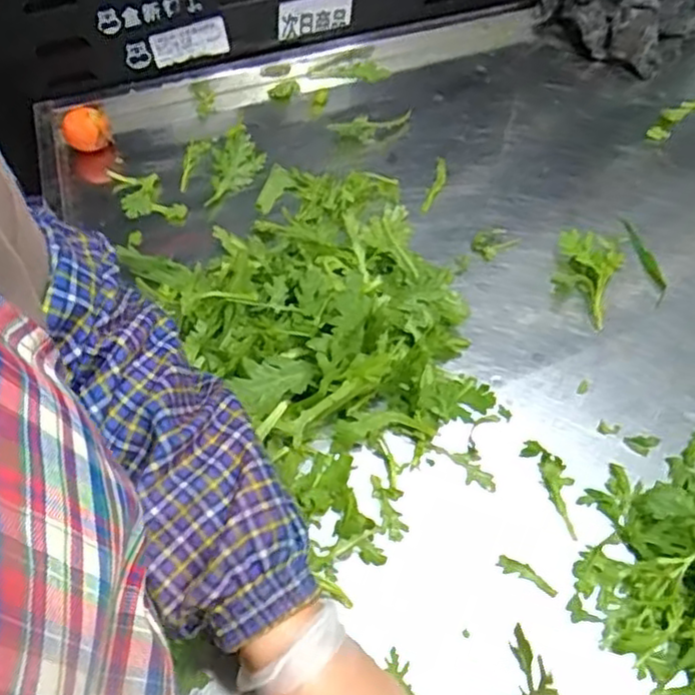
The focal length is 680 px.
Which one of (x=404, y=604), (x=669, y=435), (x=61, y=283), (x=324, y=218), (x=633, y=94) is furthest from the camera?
(x=633, y=94)

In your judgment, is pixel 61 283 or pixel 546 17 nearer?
pixel 61 283

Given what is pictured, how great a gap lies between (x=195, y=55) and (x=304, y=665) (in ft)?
2.063

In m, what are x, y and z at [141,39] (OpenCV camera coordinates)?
(-0.202, -0.292, 0.695)

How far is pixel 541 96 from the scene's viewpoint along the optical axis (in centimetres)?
73.6

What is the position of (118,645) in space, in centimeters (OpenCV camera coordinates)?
(-8.4, 11.0, 23.0)

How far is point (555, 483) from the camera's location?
1.583 ft

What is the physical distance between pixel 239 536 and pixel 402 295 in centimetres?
27.6

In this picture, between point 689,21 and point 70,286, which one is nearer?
point 70,286

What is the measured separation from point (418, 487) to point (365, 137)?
36.9cm

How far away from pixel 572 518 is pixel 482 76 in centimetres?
48.4

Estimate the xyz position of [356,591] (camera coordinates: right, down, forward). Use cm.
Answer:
(0.6, 16.2, 43.1)

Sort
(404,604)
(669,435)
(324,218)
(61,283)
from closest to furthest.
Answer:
1. (61,283)
2. (404,604)
3. (669,435)
4. (324,218)

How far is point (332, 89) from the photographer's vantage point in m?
0.762

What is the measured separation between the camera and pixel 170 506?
1.011ft

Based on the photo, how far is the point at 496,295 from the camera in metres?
0.586

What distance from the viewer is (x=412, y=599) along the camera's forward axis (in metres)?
0.429

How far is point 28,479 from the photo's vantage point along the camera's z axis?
0.617 ft

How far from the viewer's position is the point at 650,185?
65.6cm

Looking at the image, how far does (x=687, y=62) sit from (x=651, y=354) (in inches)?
14.34

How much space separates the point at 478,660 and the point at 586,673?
0.066 metres

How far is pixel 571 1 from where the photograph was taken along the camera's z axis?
0.777 meters

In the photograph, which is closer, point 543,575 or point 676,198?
point 543,575
